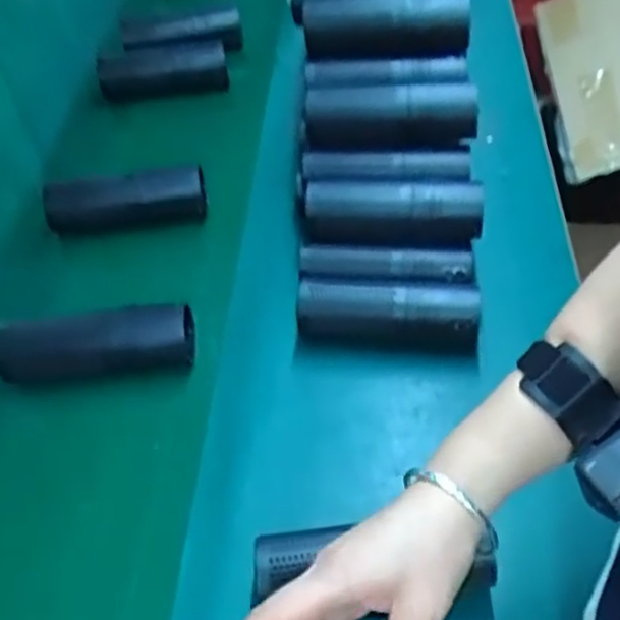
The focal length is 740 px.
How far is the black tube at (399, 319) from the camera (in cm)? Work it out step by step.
Endpoints: (296, 310), (480, 319)
True size ≈ 16.7 cm
Size in the image = sqrt((480 - 296)^2 + (319 - 310)^2) = 184 px
Distance from the camera = focal length * true size / size in the image = 740 * 16.7 / 184 = 67.2 cm
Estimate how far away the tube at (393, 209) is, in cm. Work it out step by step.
Endpoints: (304, 211), (482, 214)
True size ≈ 16.6 cm
Size in the image = sqrt((482 - 304)^2 + (214 - 211)^2) = 178 px
Distance from the camera = focal length * true size / size in the image = 740 * 16.6 / 178 = 69.0 cm
